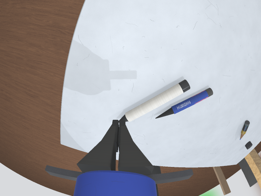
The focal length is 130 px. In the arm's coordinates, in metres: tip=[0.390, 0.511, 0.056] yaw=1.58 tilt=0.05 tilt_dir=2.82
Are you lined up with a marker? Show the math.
Marker: at (156, 101)
Where the gripper would land: (121, 94)
Error right in the image ≈ 0.055 m
Error up in the image ≈ -0.005 m
Image right, in the arm's axes = (cos(yaw), sin(yaw)) = (cos(1.58), sin(1.58)) = (-0.009, 1.000)
Image up, in the arm's axes = (-sin(yaw), cos(yaw)) = (-1.000, -0.009)
Move = error right × image right + error up × image up = 0.055 × (-0.009, 1.000) + (-0.005) × (-1.000, -0.009) = (0.005, 0.055) m
Goal = tip + move = (0.390, 0.511) + (0.005, 0.055) = (0.395, 0.566) m
Length of the move = √(0.005² + 0.055²) = 0.055 m
Lined up (within 0.02 m)? 0.055 ≥ 0.02, so no
